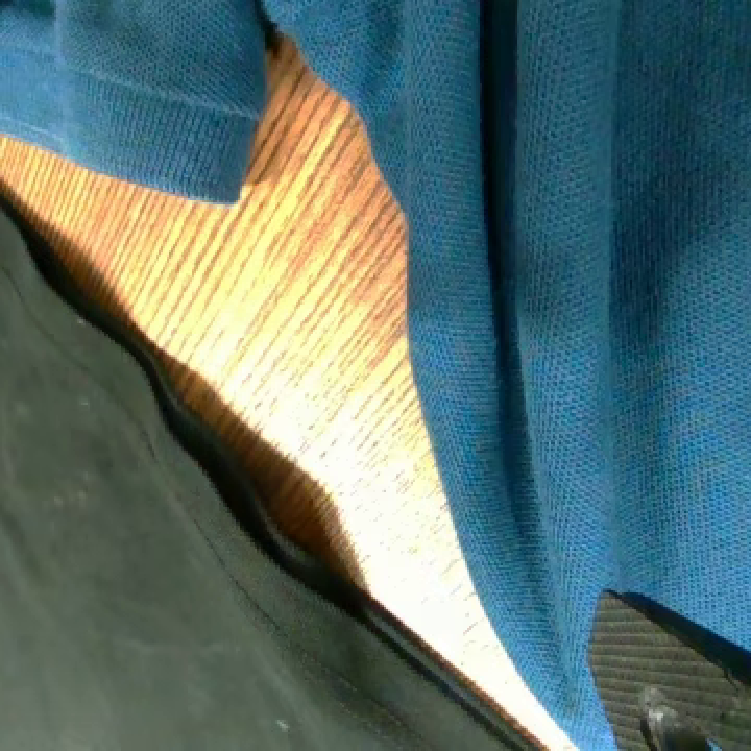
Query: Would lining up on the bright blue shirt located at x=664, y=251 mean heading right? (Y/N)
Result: Y.
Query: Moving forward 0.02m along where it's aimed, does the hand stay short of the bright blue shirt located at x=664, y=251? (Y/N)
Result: Y.
